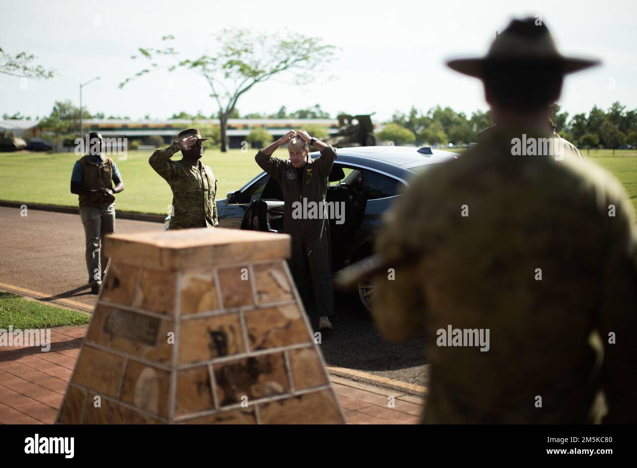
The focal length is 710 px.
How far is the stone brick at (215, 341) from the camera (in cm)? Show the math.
Endpoints: (177, 343), (242, 333)
True span ≈ 24.1 cm
Apparent span = √((242 - 177)² + (343 - 333)²) = 66 px
Depth = focal length × true span / apparent span = 710 × 24.1 / 66 = 259.3 cm
